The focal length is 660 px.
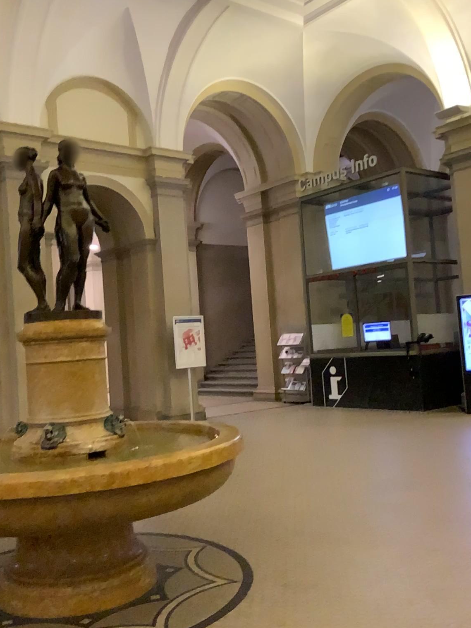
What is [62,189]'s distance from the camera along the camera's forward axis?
3.70 meters

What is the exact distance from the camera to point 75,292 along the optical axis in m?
3.73

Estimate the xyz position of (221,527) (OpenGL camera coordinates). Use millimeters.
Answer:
(-99, -1458, -4512)

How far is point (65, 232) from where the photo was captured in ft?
12.1

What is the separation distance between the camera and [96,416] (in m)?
3.71

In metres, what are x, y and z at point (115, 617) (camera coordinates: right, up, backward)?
(-0.59, -1.49, -3.22)

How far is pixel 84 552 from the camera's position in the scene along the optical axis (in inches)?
138

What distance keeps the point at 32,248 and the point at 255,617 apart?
7.45 feet

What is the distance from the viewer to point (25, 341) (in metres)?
3.57

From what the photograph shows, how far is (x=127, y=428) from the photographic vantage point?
13.3 ft

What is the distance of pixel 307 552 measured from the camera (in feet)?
13.0

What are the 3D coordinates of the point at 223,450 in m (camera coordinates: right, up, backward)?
(-0.06, -0.71, -3.42)

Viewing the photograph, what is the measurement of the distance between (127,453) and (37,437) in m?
0.54

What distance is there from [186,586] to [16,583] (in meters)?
0.89

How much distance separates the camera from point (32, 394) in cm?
356
